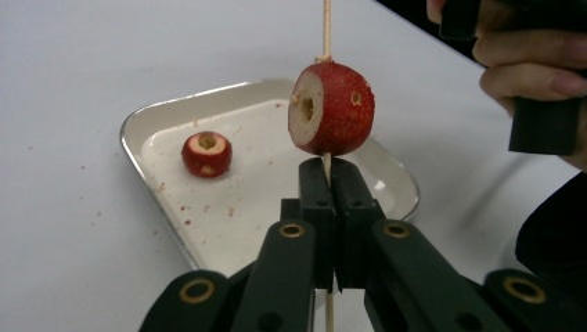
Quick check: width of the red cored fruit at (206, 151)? 0.028 m.
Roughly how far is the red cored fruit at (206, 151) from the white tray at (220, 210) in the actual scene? 0.035 m.
